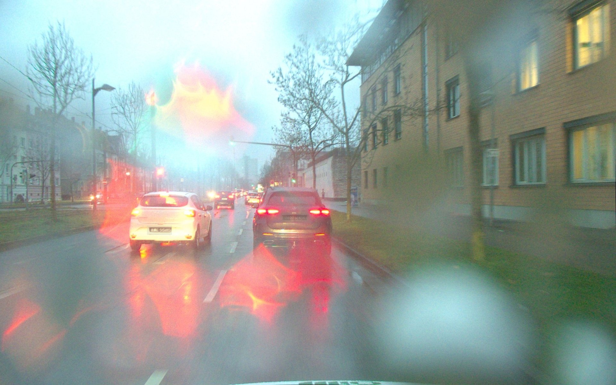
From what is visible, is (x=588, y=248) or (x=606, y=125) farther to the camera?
(x=606, y=125)

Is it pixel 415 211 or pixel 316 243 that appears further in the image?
pixel 415 211

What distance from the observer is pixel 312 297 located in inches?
440

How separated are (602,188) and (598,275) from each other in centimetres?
917

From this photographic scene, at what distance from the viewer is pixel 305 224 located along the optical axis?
37.4 ft

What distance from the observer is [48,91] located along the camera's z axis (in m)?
20.7

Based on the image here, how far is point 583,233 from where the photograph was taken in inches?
588

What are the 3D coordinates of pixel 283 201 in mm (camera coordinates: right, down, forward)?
(-643, 247, 11400)

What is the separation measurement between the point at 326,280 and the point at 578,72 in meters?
11.7

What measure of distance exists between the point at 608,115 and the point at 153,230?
13226mm

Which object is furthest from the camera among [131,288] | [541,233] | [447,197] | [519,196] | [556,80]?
[447,197]

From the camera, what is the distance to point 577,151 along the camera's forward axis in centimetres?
1772

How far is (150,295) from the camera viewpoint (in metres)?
12.5

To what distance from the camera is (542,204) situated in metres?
18.9

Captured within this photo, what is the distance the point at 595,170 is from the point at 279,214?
11476 millimetres

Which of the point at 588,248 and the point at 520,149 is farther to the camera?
the point at 520,149

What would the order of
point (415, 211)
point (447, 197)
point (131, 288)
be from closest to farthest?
point (131, 288) → point (447, 197) → point (415, 211)

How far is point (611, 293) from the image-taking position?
660 cm

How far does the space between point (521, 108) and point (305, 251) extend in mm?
12989

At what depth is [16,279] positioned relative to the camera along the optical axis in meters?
9.04

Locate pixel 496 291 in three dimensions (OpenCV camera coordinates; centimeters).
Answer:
(251, 133, 709)

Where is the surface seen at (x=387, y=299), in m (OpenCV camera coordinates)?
(1.06, 1.50, 7.41)

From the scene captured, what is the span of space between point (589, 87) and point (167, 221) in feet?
43.6
